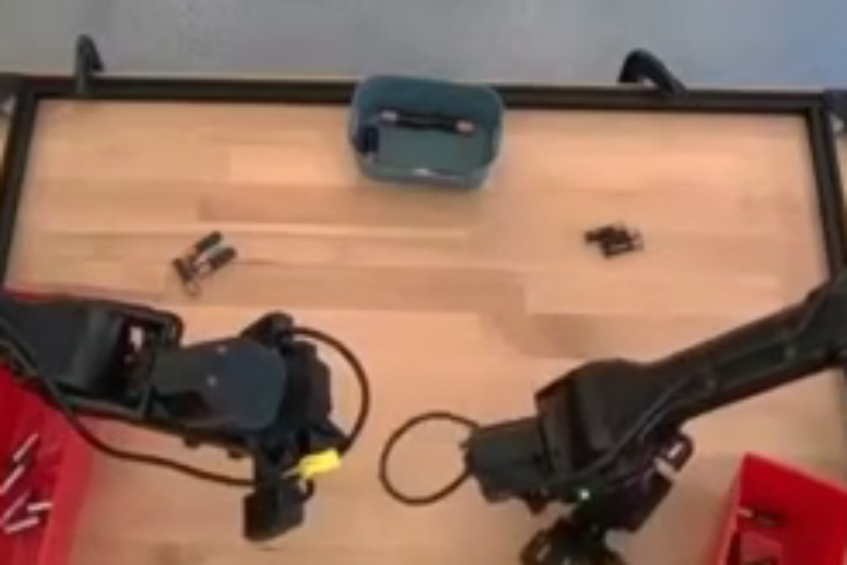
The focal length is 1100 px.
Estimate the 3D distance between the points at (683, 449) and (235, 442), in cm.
38.9
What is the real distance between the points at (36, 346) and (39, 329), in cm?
1.2
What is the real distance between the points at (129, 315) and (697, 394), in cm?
39.8
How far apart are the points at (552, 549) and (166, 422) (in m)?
0.340
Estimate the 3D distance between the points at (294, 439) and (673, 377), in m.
0.295
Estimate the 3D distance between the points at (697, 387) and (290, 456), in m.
0.312
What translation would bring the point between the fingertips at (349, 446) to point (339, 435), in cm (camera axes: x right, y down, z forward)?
-0.8, -1.1, -1.5
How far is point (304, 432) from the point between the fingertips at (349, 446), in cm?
7.4
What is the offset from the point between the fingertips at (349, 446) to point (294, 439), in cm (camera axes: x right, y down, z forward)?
-4.0, -1.6, -6.9
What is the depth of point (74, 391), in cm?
74.5
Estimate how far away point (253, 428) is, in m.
0.821
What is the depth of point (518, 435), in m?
0.847
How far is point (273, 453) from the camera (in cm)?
86.0
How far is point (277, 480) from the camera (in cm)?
82.4
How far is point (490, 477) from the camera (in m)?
0.852
